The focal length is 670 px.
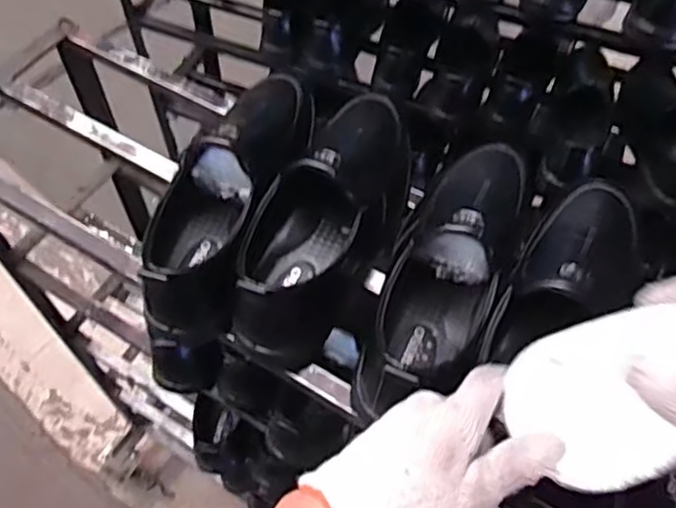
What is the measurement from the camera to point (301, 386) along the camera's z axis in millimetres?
573

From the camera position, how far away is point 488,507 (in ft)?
1.254

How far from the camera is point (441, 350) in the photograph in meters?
0.549

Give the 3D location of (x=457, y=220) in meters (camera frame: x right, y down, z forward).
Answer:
(0.094, -0.026, 0.533)

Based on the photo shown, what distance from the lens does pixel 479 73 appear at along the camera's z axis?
1108 millimetres

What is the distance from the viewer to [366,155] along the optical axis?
62.4 centimetres

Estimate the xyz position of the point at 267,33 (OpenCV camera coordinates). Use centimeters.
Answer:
(-12.4, -38.8, 118.6)

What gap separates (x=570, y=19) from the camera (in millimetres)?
915

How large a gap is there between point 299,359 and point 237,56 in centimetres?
121.4

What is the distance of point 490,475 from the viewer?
388mm

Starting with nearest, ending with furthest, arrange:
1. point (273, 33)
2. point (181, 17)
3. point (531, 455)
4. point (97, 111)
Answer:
point (531, 455), point (97, 111), point (273, 33), point (181, 17)

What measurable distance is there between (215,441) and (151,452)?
725 mm

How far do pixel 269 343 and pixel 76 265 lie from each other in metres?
1.529

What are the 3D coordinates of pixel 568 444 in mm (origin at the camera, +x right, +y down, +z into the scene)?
(133, 110, 394)

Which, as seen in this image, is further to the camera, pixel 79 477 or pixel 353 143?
pixel 79 477

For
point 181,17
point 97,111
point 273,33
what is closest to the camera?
point 97,111

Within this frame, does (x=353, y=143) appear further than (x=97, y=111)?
No

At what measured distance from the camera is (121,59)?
0.774 meters

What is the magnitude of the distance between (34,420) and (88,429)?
0.129 metres

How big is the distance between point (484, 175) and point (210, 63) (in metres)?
1.156

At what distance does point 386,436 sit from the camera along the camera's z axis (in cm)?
41.3

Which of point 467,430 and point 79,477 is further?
point 79,477

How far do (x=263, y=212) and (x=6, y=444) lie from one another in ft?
4.599
